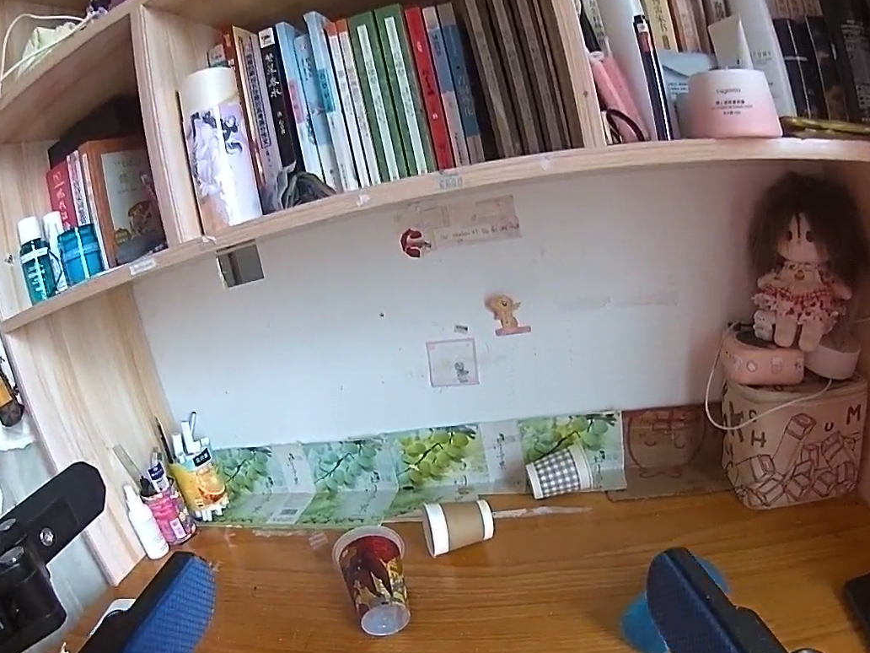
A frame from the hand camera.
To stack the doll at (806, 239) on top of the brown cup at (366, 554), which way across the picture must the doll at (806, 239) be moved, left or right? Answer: left
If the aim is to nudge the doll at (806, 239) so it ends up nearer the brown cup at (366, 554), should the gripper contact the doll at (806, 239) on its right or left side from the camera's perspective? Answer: right
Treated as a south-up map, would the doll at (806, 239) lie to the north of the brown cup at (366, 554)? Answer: no
